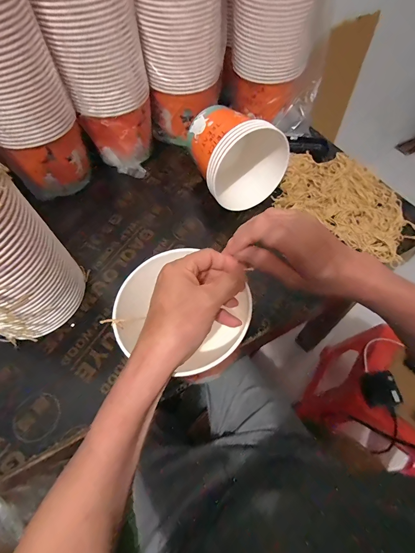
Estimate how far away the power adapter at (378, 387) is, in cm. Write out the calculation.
Endpoints: (360, 389), (398, 389)
Real size ≈ 9.8 cm
Apparent size = 398 − 360 = 38 px
Focal length ≈ 280 px
Depth = focal length × real size / apparent size = 280 × 9.8 / 38 = 72.2 cm
